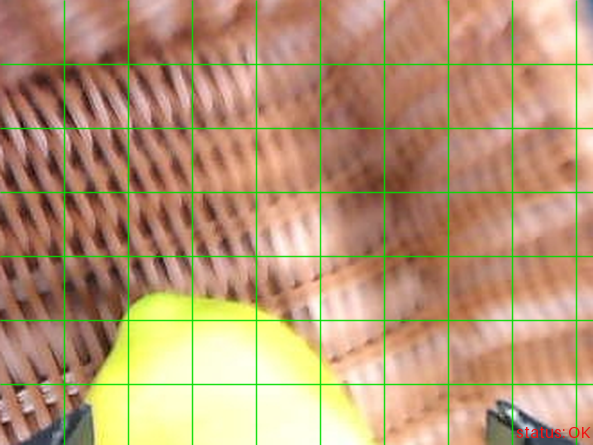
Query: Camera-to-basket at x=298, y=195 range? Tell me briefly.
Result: About 8.3in from the camera.
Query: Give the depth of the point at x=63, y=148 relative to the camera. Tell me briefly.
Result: That's 8.0in.
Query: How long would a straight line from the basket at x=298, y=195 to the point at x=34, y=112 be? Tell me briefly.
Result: About 2.7in.
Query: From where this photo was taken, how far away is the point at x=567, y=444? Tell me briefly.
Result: About 3.8in.
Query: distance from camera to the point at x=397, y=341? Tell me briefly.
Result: I'd say 8.2in.
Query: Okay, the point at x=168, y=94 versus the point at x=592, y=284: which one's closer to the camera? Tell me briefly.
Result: The closer one is the point at x=592, y=284.
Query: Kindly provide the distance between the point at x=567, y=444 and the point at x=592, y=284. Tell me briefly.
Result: The distance is about 3.5in.
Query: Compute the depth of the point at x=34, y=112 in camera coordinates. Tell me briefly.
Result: Estimated at 8.1in.
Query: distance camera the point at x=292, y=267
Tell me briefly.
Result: Roughly 8.2in from the viewpoint.
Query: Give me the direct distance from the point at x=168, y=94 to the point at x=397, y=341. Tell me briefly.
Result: My estimate is 3.4in.
